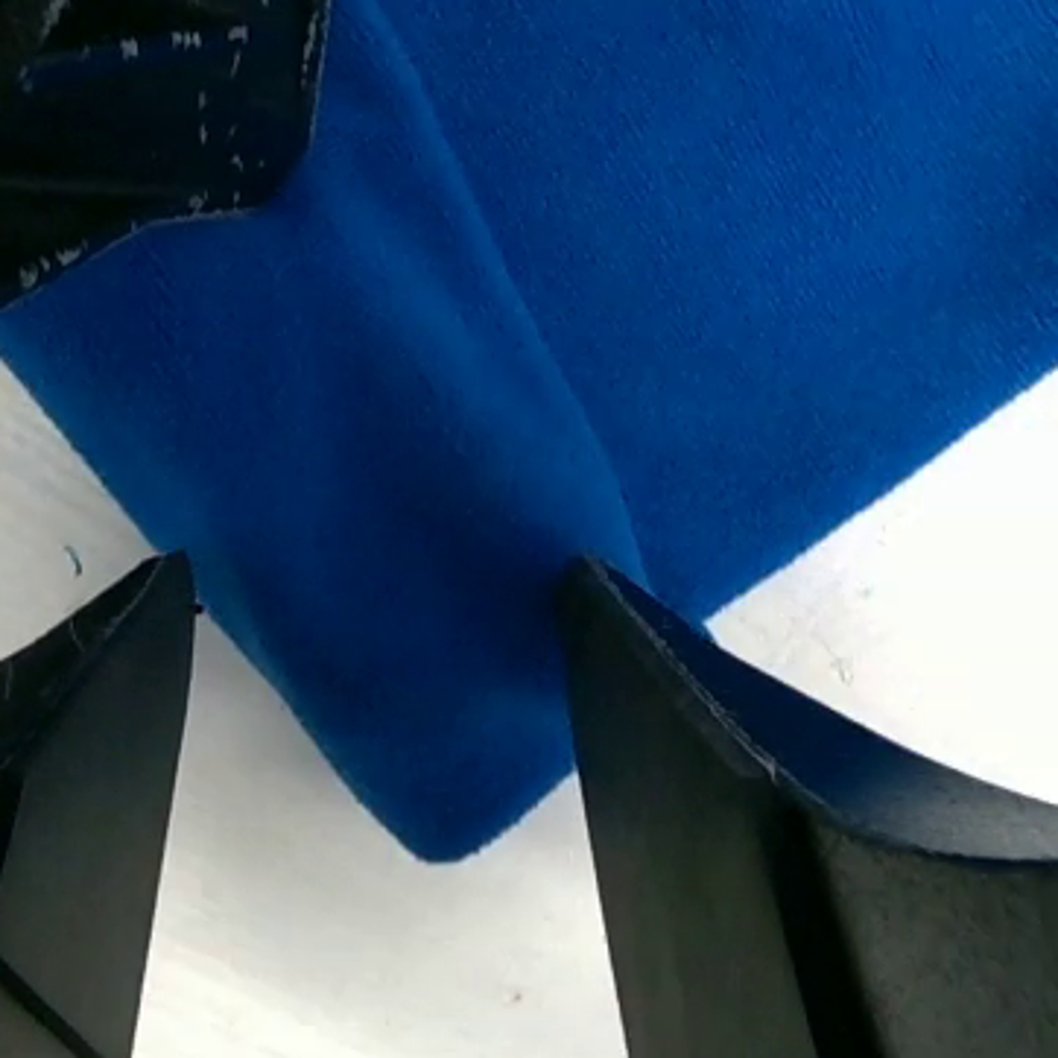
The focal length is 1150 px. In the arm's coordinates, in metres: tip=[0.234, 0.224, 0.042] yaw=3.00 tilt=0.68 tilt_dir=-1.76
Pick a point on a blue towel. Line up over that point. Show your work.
Blue towel: pixel (749, 144)
Spot straight below the gripper: (373, 561)
Error right in the picture ≈ 0.053 m
Error up in the picture ≈ 0.057 m
Picture right, in the arm's axes = (cos(yaw), sin(yaw)) = (cos(3.00), sin(3.00)) = (-0.990, 0.141)
Picture up, in the arm's axes = (-sin(yaw), cos(yaw)) = (-0.141, -0.990)
Move = error right × picture right + error up × picture up = 0.053 × (-0.990, 0.141) + 0.057 × (-0.141, -0.990) = (-0.061, -0.049) m
New position = tip + move = (0.234, 0.224) + (-0.061, -0.049) = (0.173, 0.175) m
Length of the move = √((-0.061)² + (-0.049)²) = 0.078 m
Lined up to begin with (within 0.02 m)? 0.078 ≥ 0.02, so no
